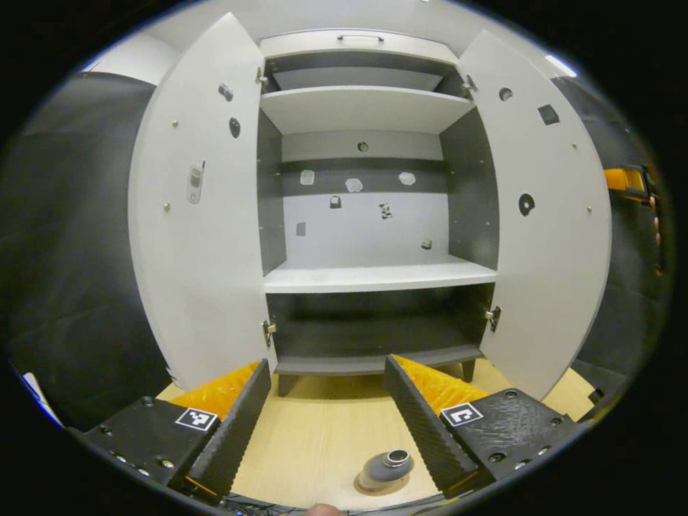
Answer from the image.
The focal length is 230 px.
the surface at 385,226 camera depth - 63.4 cm.
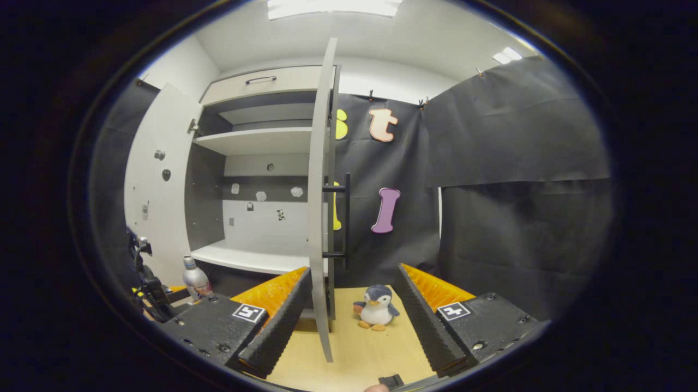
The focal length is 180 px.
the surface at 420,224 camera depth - 96.5 cm.
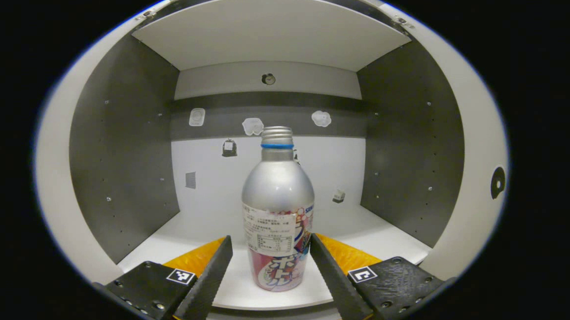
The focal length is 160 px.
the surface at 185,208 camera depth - 31.5 cm.
